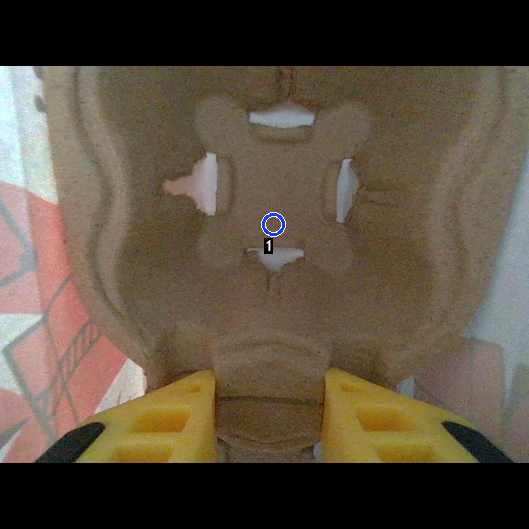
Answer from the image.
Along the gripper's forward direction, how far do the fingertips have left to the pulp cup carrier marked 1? 3.0 cm
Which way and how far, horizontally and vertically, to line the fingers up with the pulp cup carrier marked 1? Right 0.1 cm; up 3.9 cm
